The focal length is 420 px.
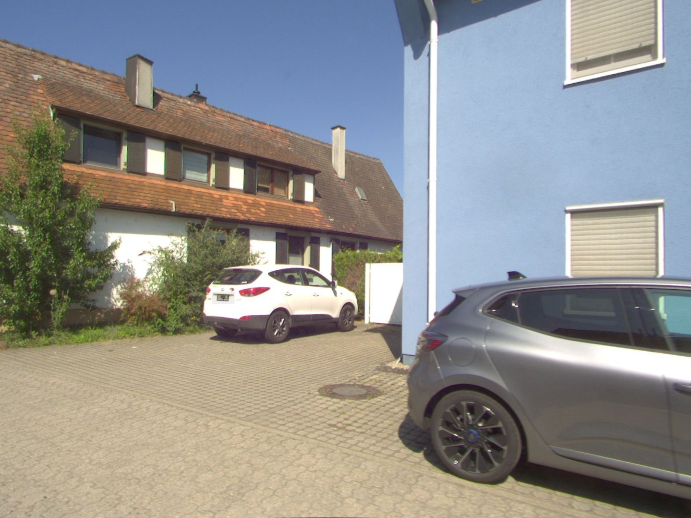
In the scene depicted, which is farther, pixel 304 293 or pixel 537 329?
pixel 304 293

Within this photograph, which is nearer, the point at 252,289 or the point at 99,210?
the point at 252,289

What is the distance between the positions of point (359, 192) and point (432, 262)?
13910 mm

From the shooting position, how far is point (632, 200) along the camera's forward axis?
5085 millimetres

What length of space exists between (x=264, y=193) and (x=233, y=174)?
3.46 m

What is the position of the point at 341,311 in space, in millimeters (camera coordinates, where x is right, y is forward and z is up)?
(-111, 10924, -1294)

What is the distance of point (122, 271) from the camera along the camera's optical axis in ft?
35.7

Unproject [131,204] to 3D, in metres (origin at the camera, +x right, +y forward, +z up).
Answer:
(-5.60, 10.82, 1.37)

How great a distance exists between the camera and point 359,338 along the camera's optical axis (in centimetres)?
990

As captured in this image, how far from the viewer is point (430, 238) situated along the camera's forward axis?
21.0 feet

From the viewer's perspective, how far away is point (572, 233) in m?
5.43

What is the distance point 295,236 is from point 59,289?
7954 mm

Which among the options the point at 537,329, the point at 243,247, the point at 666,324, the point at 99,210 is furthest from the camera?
the point at 243,247

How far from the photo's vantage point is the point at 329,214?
17142mm

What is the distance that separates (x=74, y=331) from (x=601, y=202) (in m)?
10.2

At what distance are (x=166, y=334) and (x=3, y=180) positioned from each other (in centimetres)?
479

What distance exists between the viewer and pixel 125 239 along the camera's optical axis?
10983 mm

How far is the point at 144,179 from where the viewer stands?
1185 centimetres

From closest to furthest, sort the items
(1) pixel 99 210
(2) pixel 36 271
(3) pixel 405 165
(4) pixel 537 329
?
(4) pixel 537 329 → (3) pixel 405 165 → (2) pixel 36 271 → (1) pixel 99 210

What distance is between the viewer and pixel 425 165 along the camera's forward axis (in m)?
6.51

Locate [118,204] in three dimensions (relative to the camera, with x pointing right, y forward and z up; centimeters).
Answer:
(-577, 1050, 132)

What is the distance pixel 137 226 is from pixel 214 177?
332 centimetres

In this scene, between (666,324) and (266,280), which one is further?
(266,280)
